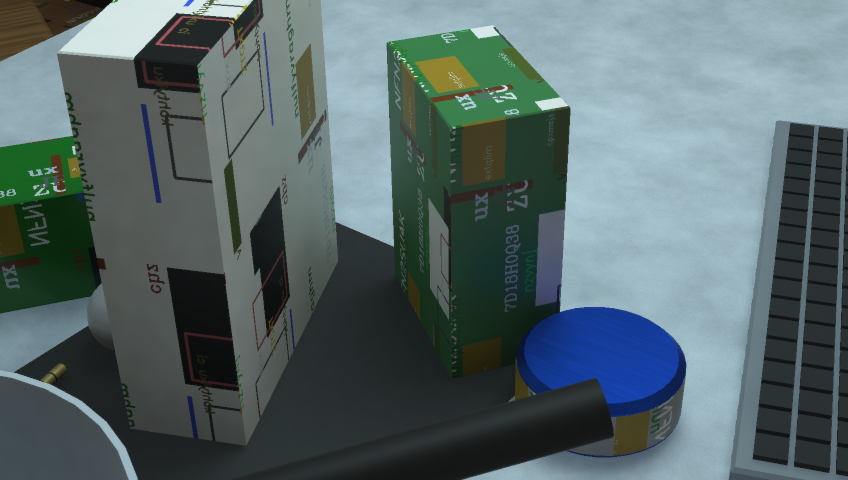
What depth would a depth sensor at the camera report for the can at x=621, y=368, in centimeters?
62.4 cm.
What depth would a depth sensor at the camera report for the spot at x=525, y=223, in centimeters?
63.3 cm.
What depth would a depth sensor at the camera report for the box at x=204, y=198, in centimeters?
55.3 cm.
What depth would a depth sensor at the camera report for the spot at x=334, y=462, in centimeters?
44.0 cm.
What depth would a depth sensor at the camera report for the spot at x=32, y=209, in centimeters?
70.1 cm.
